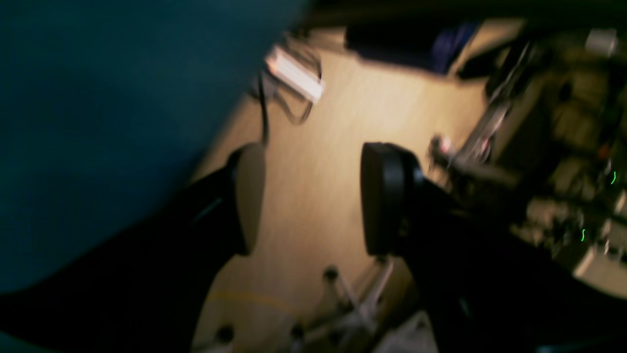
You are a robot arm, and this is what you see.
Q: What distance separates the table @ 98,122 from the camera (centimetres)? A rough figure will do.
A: Approximately 7 centimetres.
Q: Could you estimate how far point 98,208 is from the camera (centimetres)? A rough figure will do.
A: 8 centimetres.
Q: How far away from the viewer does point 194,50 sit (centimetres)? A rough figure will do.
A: Its depth is about 8 centimetres.
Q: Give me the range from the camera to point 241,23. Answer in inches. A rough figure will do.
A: The depth is 3 inches.
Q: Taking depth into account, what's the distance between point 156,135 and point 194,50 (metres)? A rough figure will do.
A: I get 0.03 metres.
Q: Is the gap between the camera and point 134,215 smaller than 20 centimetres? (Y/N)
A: Y
